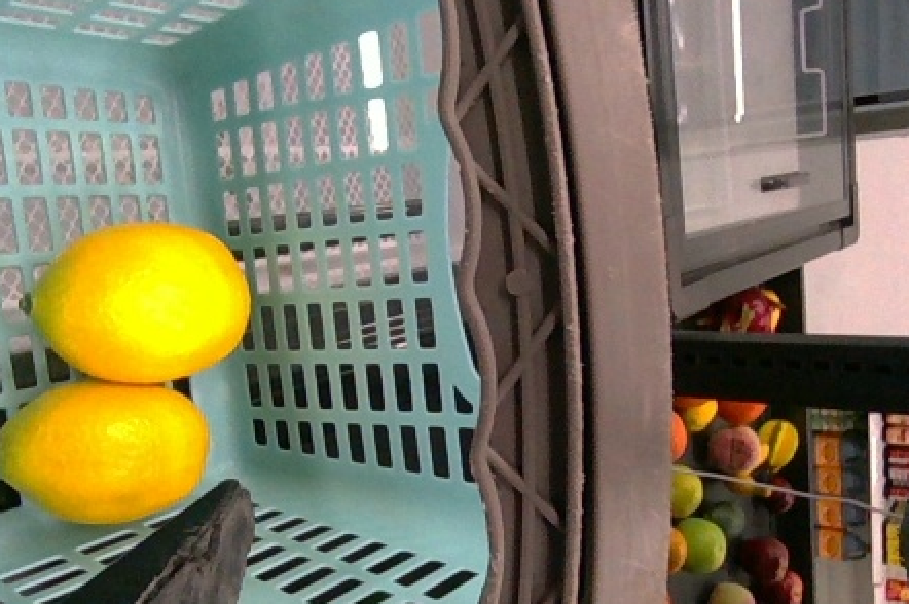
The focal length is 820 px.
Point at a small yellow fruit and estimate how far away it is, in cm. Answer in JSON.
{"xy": [101, 453], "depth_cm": 30.6}
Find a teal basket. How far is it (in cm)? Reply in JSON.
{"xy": [105, 31], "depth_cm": 34.1}
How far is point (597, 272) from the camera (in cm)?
9.7
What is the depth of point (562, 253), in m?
0.095
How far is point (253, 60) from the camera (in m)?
0.364
